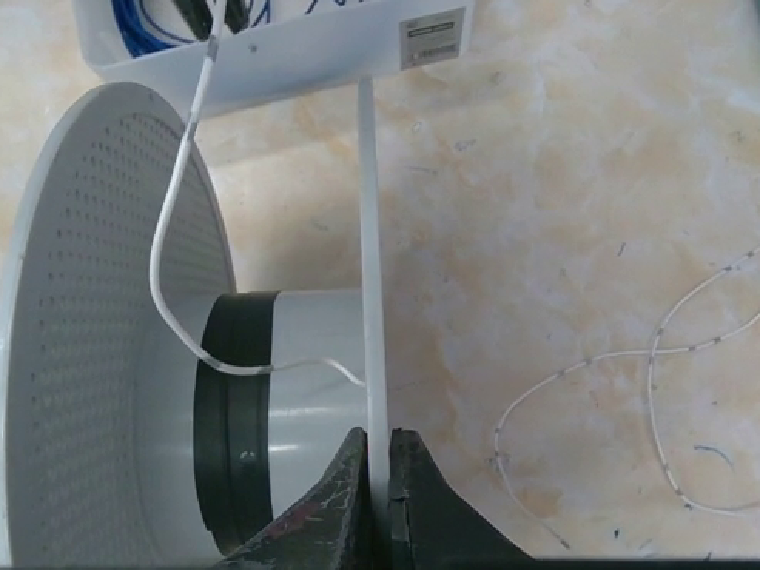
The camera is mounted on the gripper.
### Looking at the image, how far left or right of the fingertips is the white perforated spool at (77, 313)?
Estimate: 6.4 centimeters left.

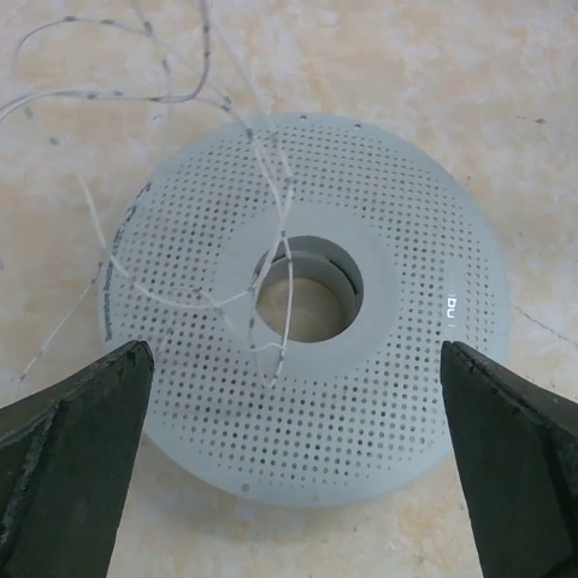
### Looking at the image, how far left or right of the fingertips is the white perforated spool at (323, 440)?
Estimate: 1.2 centimeters right.

